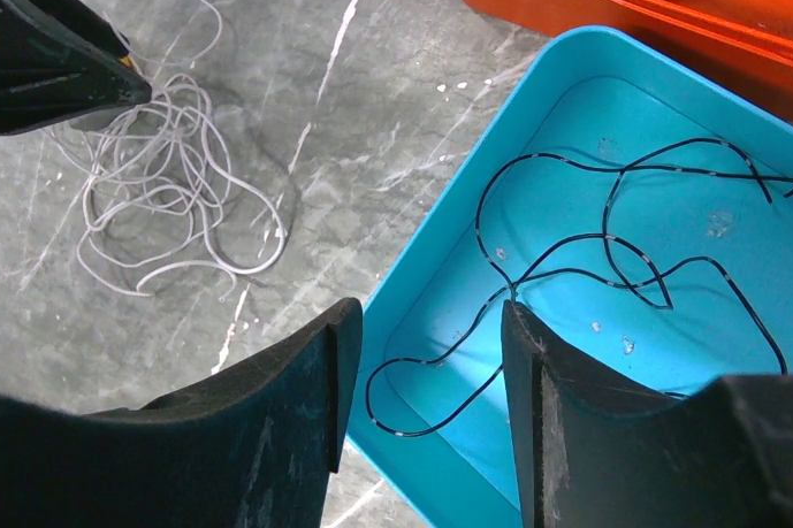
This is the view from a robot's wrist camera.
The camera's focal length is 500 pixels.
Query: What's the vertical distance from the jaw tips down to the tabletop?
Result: 9.3 centimeters
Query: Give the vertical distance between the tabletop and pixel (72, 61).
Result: 7.7 centimeters
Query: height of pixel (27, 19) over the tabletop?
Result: 10.4 centimeters
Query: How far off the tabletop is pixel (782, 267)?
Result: 0.0 centimeters
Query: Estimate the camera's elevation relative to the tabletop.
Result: 23.1 centimeters
